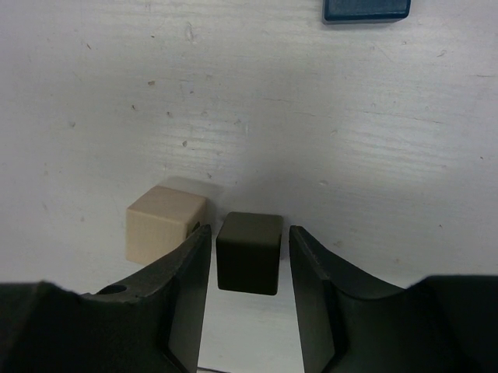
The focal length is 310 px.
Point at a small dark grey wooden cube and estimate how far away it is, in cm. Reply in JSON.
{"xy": [249, 253], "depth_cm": 13.3}
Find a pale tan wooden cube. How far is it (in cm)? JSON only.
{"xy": [163, 221], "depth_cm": 13.5}
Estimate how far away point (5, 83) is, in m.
0.150
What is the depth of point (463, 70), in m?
0.121
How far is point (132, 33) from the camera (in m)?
0.130
